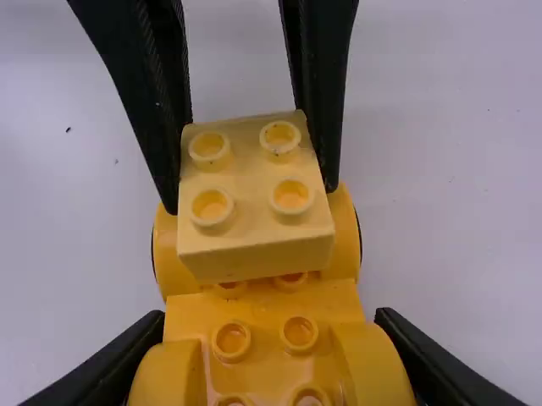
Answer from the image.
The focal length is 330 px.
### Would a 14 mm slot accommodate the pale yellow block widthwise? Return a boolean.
false

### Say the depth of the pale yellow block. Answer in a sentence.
It's roughly 74 mm from the lens.

